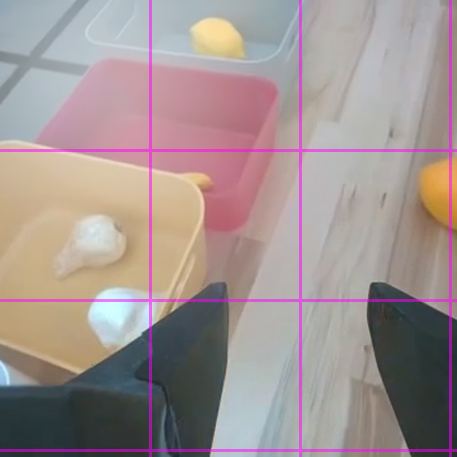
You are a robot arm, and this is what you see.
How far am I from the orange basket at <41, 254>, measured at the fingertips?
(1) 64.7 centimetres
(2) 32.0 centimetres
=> (2)
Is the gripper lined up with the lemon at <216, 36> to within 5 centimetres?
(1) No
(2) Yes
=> (1)
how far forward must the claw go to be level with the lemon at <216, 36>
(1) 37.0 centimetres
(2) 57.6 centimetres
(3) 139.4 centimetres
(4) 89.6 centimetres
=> (1)
